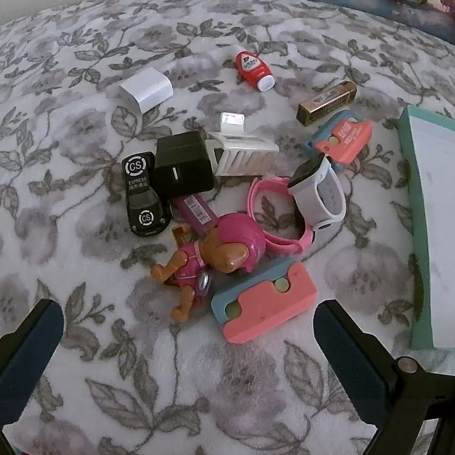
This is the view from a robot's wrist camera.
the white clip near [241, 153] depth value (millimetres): 218
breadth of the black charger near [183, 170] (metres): 0.044
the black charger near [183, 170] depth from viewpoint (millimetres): 220
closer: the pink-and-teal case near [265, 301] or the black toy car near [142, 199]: pink-and-teal case
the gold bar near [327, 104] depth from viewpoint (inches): 9.9
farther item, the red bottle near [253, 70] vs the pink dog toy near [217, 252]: red bottle
